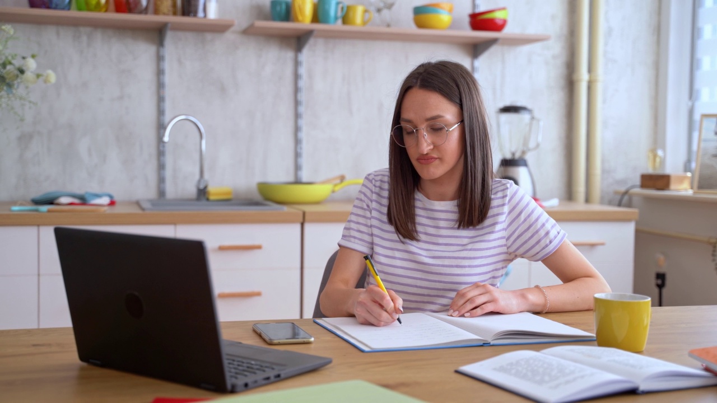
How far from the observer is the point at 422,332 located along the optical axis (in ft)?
3.92

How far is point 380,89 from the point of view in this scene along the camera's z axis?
3.35m

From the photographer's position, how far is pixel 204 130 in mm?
3160

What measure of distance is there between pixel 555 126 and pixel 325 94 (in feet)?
3.91

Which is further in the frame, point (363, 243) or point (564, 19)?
point (564, 19)

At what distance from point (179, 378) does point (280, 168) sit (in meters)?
2.40

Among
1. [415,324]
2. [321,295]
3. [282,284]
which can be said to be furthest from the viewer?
[282,284]

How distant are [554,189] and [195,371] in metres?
2.98

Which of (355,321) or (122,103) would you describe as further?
(122,103)

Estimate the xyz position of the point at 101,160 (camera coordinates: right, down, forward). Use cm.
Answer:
(-112, -18, 306)

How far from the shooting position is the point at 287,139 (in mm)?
3266

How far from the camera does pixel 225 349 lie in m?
1.04

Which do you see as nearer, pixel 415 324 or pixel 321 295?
pixel 415 324

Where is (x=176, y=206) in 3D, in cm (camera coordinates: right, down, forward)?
(-73, 2, 281)

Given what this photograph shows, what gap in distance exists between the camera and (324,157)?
3.32 metres

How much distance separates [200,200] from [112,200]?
36 cm

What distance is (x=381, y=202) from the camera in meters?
1.72

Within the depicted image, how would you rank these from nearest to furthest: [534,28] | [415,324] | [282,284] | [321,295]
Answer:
[415,324] → [321,295] → [282,284] → [534,28]

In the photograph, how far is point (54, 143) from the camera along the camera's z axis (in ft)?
9.87

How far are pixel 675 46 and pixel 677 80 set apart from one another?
0.56 feet

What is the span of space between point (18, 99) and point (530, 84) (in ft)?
7.75

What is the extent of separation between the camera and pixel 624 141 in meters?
3.61

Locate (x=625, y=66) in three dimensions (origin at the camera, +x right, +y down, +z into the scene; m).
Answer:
(1.37, -0.69, 3.58)
